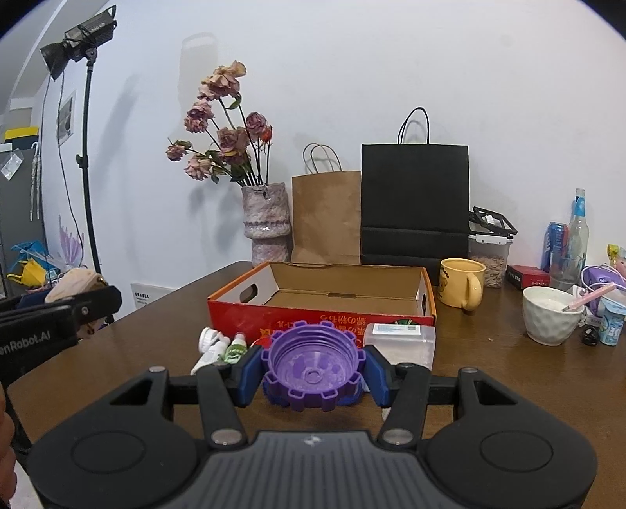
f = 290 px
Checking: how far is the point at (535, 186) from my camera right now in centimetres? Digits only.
56.3
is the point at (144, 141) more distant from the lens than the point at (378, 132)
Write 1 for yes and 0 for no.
1
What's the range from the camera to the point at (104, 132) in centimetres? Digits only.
108.5
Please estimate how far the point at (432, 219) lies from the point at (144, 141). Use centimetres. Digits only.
116.7
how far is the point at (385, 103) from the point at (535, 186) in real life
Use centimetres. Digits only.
45.3
